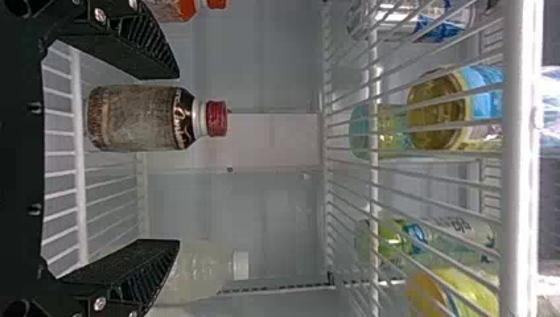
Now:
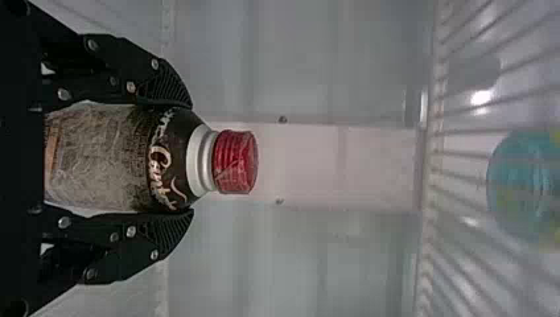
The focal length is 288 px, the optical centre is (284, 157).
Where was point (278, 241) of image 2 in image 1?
[231, 198]
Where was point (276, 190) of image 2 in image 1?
[227, 161]
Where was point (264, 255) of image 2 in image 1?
[222, 210]
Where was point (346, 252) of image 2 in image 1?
[279, 199]
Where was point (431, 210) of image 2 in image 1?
[328, 161]
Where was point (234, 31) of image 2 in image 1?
[188, 47]
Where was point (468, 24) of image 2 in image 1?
[338, 50]
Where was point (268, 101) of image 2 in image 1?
[217, 98]
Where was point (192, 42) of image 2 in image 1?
hidden
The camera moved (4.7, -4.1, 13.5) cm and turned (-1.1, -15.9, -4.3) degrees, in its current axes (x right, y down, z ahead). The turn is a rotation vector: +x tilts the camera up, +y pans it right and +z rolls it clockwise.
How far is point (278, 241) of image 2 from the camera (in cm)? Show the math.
In image 1: (231, 198)
Lens distortion: small
Without the rotation = (231, 198) rotated by (1.1, 15.9, 4.3) degrees = (309, 191)
Shift in y = 191 - 241 = -50 px
Pixels from centre = 191 - 157 = 34 px
Depth = (focal length * move down - pixels from centre * move ahead) / shift = (288 * (-4.1) - 34 * 13.5) / (-50) = (-1180.8 - 459) / (-50) = -1639.8 / (-50) = 32.8 cm
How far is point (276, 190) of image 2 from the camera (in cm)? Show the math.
In image 1: (227, 161)
Lens distortion: small
Without the rotation = (227, 161) rotated by (1.1, 15.9, 4.3) degrees = (308, 154)
Shift in y = 154 - 190 = -36 px
Pixels from centre = 154 - 157 = -3 px
Depth = (focal length * move down - pixels from centre * move ahead) / shift = (288 * (-4.1) - (-3) * 13.5) / (-36) = (-1180.8 - (-40.5)) / (-36) = -1140.3 / (-36) = 31.7 cm
